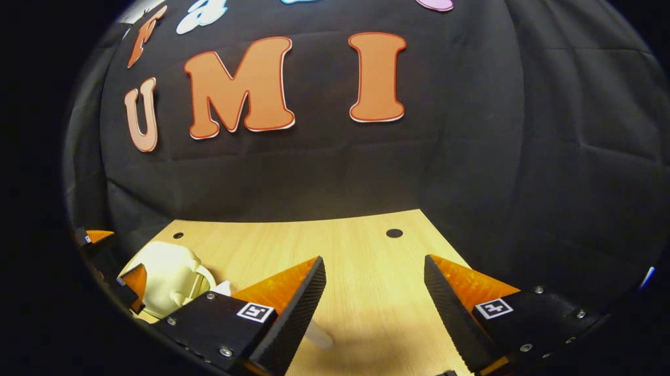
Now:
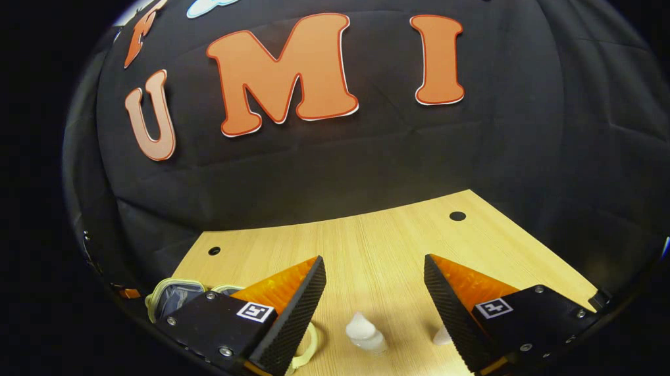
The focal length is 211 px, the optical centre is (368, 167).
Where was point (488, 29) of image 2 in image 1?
[440, 43]
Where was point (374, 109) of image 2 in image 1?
[312, 124]
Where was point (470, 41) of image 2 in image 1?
[414, 57]
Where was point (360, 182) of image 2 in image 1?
[299, 190]
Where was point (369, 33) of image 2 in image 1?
[310, 54]
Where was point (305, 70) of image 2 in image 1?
[252, 87]
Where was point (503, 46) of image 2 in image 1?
[460, 60]
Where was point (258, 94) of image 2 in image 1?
[217, 106]
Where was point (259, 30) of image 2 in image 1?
[223, 51]
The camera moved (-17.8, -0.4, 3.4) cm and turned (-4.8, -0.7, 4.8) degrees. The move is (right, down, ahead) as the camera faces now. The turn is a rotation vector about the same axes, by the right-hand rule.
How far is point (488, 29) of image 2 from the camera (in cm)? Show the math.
Match in image 1: (440, 43)
Lens distortion: too large to triangulate
Depth by eye ≈ 43.9 cm
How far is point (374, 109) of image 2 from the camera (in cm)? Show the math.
Match in image 1: (312, 124)
Lens distortion: too large to triangulate
Depth by eye ≈ 50.2 cm
